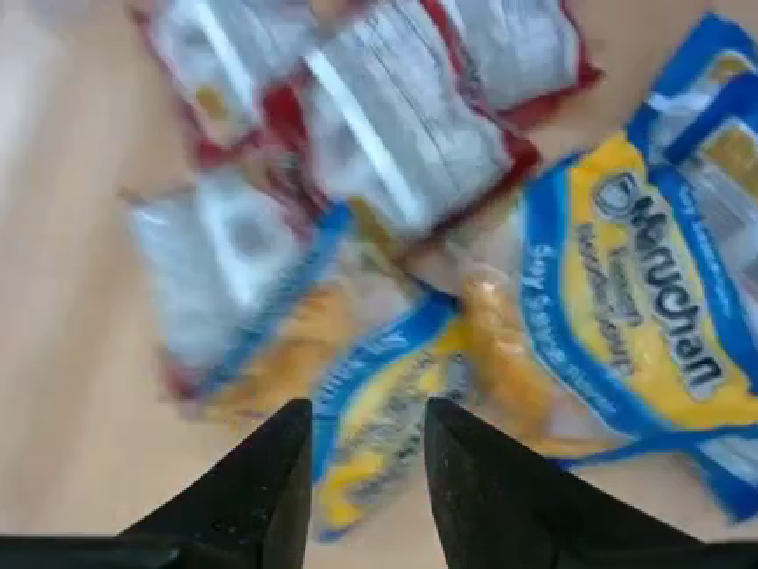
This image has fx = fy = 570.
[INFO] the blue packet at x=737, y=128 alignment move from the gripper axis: Right by 17.9 centimeters, then up by 5.1 centimeters.
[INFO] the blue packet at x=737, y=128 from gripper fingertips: 25.2 centimeters.
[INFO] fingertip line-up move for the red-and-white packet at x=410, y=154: Right by 3.9 centimeters, then up by 3.6 centimeters.
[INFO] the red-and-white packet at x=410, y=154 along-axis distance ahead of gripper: 20.5 centimeters.
